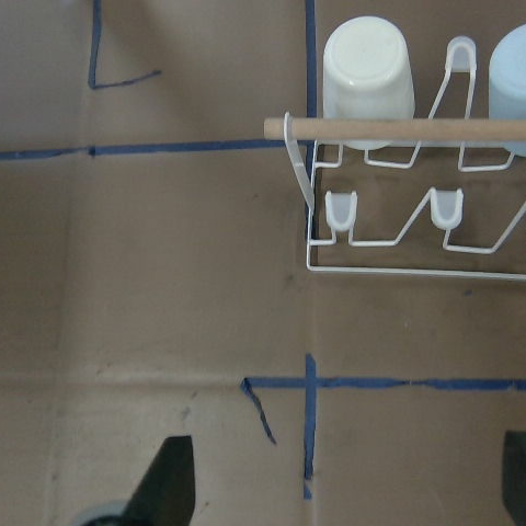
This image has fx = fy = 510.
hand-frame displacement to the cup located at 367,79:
30 millimeters to the right; 166 millimeters up; 225 millimeters forward
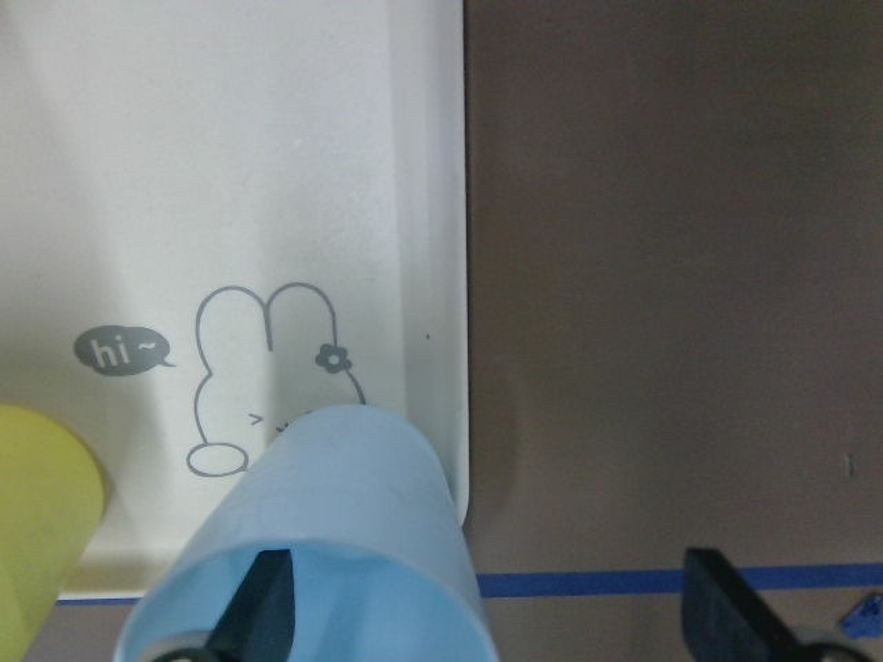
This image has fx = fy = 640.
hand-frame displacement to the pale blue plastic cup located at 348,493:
33 millimeters to the left; 27 millimeters up; 23 millimeters back
